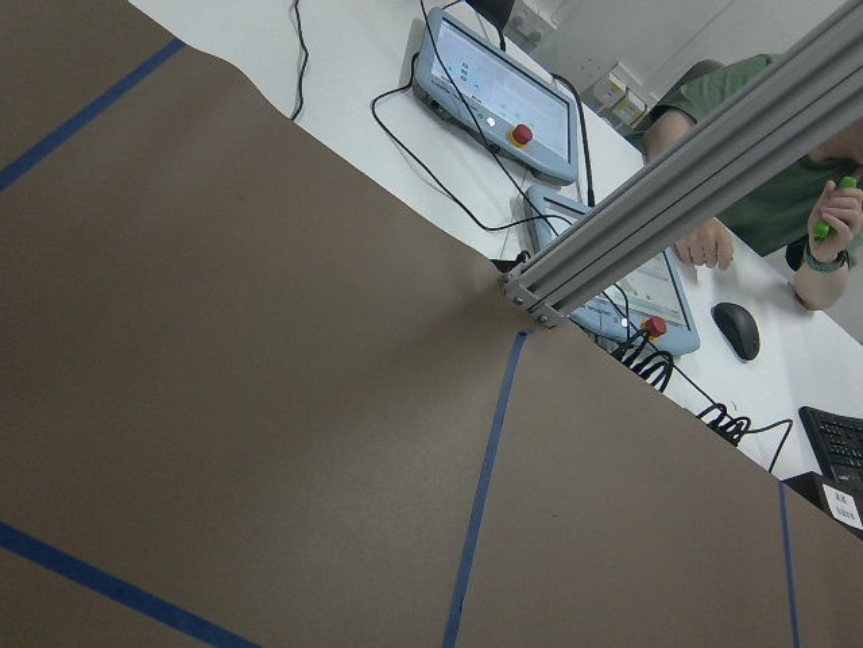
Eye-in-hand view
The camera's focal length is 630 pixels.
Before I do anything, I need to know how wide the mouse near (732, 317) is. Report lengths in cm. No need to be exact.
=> 6 centimeters wide.
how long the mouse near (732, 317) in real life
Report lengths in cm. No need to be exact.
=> Maybe 10 centimeters.
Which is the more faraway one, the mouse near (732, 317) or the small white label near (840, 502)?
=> The mouse is further away.
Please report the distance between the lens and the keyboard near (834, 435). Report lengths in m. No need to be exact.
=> It's roughly 1.09 meters from the lens.
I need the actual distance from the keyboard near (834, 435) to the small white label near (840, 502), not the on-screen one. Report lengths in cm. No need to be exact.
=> The distance is about 24 centimeters.
